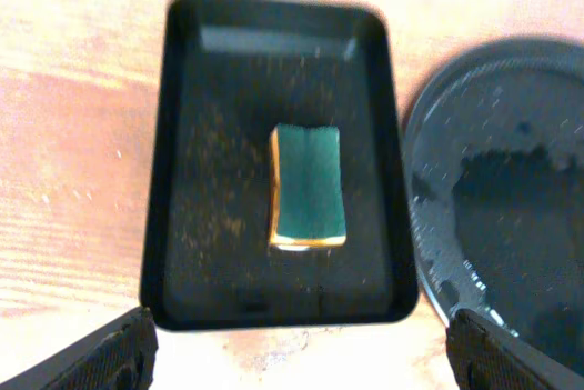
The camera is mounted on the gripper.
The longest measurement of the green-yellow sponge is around 0.095m.
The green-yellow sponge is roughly 0.054m across.
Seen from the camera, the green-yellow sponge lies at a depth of 0.271m.
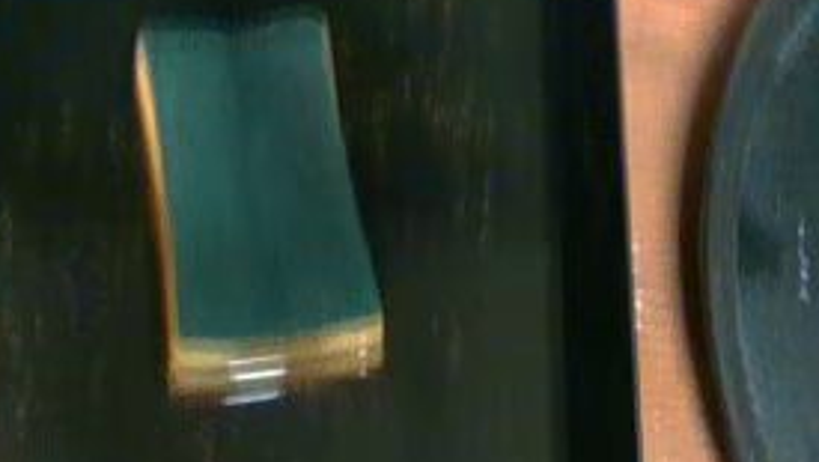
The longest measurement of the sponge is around 0.103m.
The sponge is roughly 0.052m across.
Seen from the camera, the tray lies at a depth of 0.290m.
